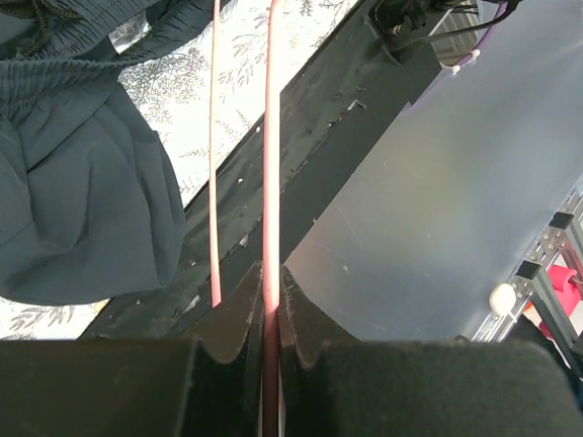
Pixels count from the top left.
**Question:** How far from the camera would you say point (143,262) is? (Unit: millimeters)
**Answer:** 292mm.

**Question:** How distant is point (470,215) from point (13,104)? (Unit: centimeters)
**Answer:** 54.4cm.

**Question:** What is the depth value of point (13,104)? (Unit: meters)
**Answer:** 0.232m.

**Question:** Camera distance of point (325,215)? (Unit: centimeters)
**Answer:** 43.8cm.

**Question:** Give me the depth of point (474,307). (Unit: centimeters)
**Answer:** 62.5cm.

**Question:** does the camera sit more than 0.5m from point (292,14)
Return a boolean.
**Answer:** False

